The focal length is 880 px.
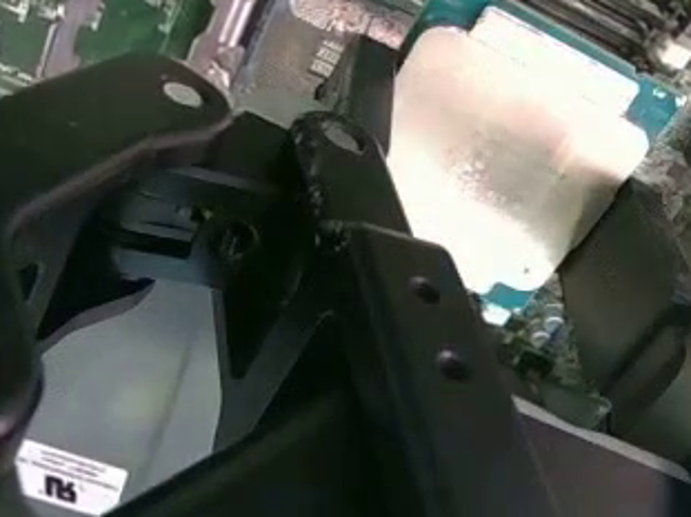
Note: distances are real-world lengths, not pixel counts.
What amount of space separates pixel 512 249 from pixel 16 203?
0.094 meters

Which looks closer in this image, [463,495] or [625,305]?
[463,495]

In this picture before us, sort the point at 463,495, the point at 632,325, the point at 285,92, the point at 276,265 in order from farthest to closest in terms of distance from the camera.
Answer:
the point at 285,92, the point at 632,325, the point at 276,265, the point at 463,495

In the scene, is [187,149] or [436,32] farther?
[436,32]

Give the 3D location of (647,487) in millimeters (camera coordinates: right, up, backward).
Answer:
(30, -23, -87)

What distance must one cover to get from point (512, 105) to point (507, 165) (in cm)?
1.1

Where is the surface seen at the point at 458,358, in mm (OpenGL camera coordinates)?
(10, -9, -80)

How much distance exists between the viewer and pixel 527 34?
13.1 centimetres

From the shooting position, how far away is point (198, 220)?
10.7cm

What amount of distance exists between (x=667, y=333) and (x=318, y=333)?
0.056 meters

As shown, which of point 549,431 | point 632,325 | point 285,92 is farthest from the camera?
point 285,92

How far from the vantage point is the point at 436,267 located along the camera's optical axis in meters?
0.090

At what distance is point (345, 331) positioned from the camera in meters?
0.086

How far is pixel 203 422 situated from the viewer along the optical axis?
0.280 meters

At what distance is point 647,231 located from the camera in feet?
0.441

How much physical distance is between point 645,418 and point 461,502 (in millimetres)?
57

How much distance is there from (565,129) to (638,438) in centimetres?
5.1

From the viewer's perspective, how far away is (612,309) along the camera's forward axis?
13.5 cm

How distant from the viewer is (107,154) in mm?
90

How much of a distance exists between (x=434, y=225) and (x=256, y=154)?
1.86 inches

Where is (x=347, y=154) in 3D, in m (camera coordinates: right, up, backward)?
(0.000, 0.013, -0.109)

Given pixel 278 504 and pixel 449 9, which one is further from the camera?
pixel 449 9

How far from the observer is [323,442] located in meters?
0.076
